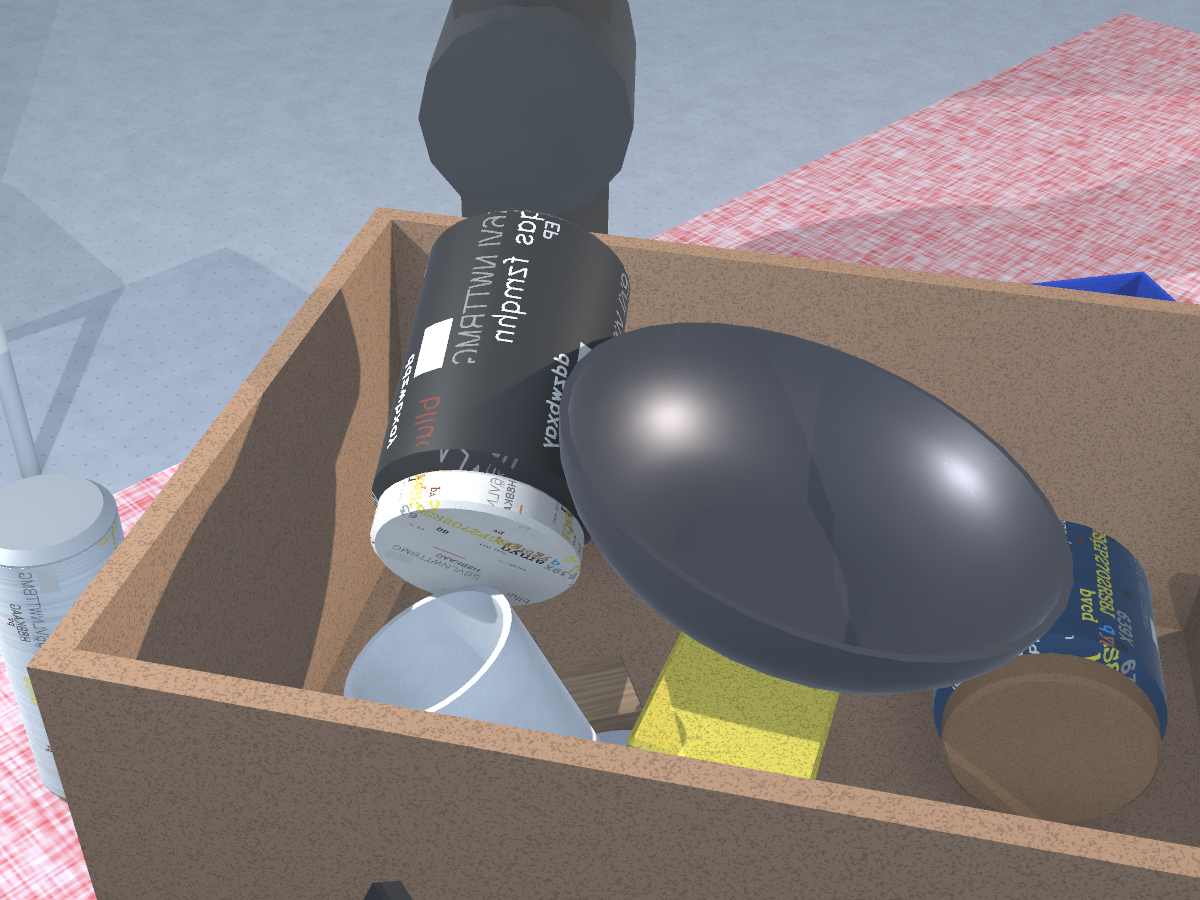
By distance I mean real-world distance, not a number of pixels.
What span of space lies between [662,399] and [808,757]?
0.143 m

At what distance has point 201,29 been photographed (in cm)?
359.6

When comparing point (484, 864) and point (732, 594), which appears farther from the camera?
point (732, 594)

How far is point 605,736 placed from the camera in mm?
581

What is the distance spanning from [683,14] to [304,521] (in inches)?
133.79

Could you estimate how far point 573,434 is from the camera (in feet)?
1.589

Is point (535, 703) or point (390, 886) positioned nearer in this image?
point (390, 886)

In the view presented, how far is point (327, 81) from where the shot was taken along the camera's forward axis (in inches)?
131.36

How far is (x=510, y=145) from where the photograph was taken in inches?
27.66

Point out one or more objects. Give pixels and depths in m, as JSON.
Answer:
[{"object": "bowl", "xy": [808, 509], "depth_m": 0.543}]

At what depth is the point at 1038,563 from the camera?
493mm

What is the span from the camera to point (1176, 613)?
66.9 centimetres

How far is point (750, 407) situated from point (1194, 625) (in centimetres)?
25.7

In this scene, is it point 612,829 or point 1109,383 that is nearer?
point 612,829

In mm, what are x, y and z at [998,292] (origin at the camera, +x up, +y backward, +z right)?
(66, -594, 166)

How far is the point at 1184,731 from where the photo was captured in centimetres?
62.2

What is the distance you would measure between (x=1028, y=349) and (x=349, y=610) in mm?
323

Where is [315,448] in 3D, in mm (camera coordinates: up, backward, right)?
(1, -583, -116)
